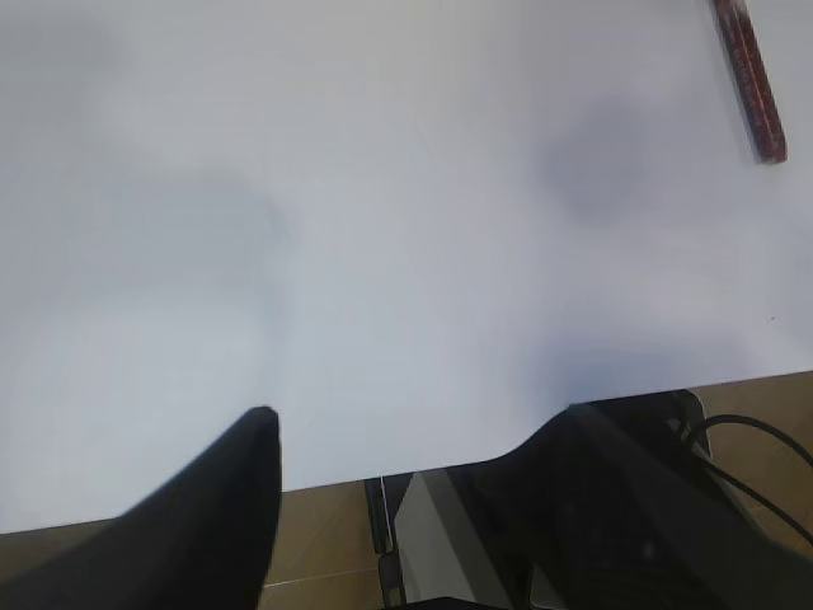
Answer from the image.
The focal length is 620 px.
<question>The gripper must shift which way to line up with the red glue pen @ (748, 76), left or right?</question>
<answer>right</answer>
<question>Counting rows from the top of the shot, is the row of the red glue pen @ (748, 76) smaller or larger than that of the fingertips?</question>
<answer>Smaller</answer>
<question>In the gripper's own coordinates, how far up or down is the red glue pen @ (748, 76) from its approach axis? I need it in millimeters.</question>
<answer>55 up</answer>
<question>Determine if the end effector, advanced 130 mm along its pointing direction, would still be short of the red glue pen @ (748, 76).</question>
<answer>Yes</answer>
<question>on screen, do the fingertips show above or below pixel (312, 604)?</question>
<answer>Above</answer>
